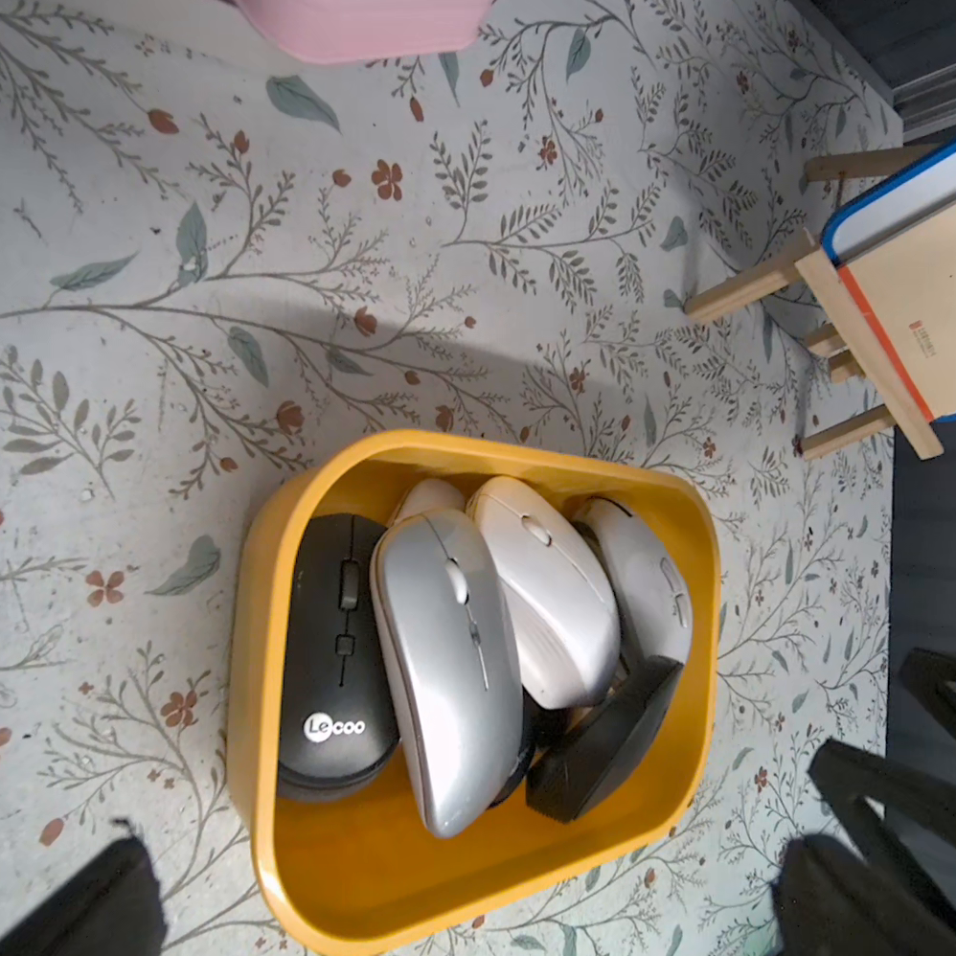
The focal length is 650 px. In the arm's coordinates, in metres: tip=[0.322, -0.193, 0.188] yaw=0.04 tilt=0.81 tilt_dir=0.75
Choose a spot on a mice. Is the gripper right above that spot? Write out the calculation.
Mice: at (442, 613)
Going straight down, the gripper lands at: (161, 665)
Gap right in the image ≈ 0.071 m
Gap up in the image ≈ 0.018 m
Image right, in the arm's axes = (cos(yaw), sin(yaw)) = (cos(0.04), sin(0.04)) = (0.999, 0.040)
Image up, in the arm's axes = (-sin(yaw), cos(yaw)) = (-0.040, 0.999)
Move = gap right * image right + gap up * image up = 0.071 * (0.999, 0.040) + 0.018 * (-0.040, 0.999) = (0.070, 0.021) m
New position = tip + move = (0.322, -0.193) + (0.070, 0.021) = (0.392, -0.172) m
Length of the move = sqrt(0.070^2 + 0.021^2) = 0.073 m
Lined up (within 0.02 m)? 0.073 >= 0.02, so no
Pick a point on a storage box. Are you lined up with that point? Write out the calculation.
Storage box: at (327, 865)
Going straight down, the gripper lands at: (161, 665)
Gap right in the image ≈ 0.053 m
Gap up in the image ≈ -0.074 m
Image right, in the arm's axes = (cos(yaw), sin(yaw)) = (cos(0.04), sin(0.04)) = (0.999, 0.040)
Image up, in the arm's axes = (-sin(yaw), cos(yaw)) = (-0.040, 0.999)
Move = gap right * image right + gap up * image up = 0.053 * (0.999, 0.040) + (-0.074) * (-0.040, 0.999) = (0.056, -0.072) m
New position = tip + move = (0.322, -0.193) + (0.056, -0.072) = (0.378, -0.265) m
Length of the move = sqrt(0.056^2 + (-0.072)^2) = 0.091 m
Lined up (within 0.02 m)? 0.091 >= 0.02, so no
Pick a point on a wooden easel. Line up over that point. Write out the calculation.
Wooden easel: at (844, 342)
Going straight down, the gripper lands at: (161, 665)
Gap right in the image ≈ 0.399 m
Gap up in the image ≈ 0.156 m
Image right, in the arm's axes = (cos(yaw), sin(yaw)) = (cos(0.04), sin(0.04)) = (0.999, 0.040)
Image up, in the arm's axes = (-sin(yaw), cos(yaw)) = (-0.040, 0.999)
Move = gap right * image right + gap up * image up = 0.399 * (0.999, 0.040) + 0.156 * (-0.040, 0.999) = (0.392, 0.172) m
New position = tip + move = (0.322, -0.193) + (0.392, 0.172) = (0.714, -0.021) m
Length of the move = sqrt(0.392^2 + 0.172^2) = 0.428 m
Lined up already (within 0.02 m)? 0.428 >= 0.02, so no
